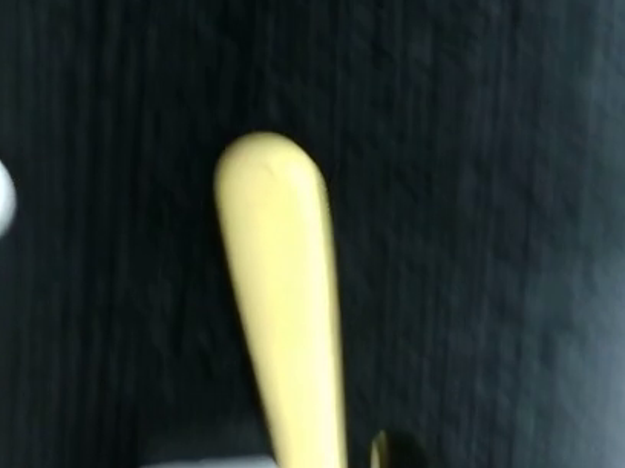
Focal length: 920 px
How far is the rounded handle at pixel <273, 240> from me, looking through this camera? Use centimeters.
19.2

How far is the point at <293, 236> from me, looking through this camera? Use centimeters.
19.3

How far is the point at <279, 344> from me, looking through this camera? Use centimeters.
19.7

How far is the point at <58, 11> from me, looking through this camera? Use centimeters.
19.1

How far is the point at <78, 187> from me, looking through this camera? Use centimeters.
19.6

